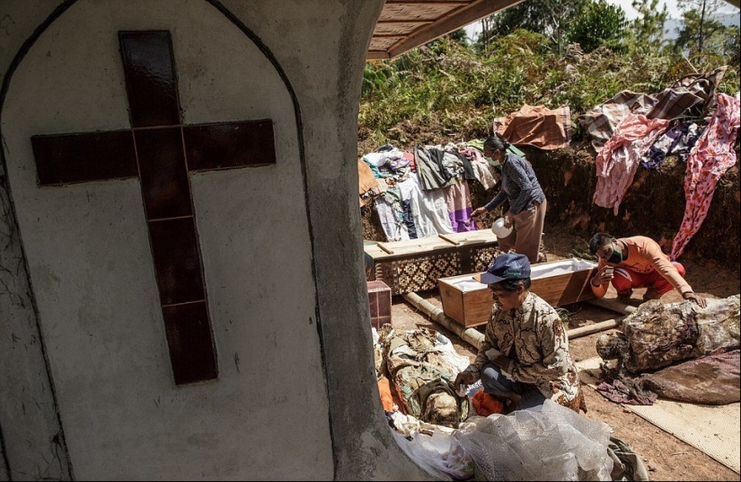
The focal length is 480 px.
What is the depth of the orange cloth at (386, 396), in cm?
407.4
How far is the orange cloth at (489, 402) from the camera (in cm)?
369.3
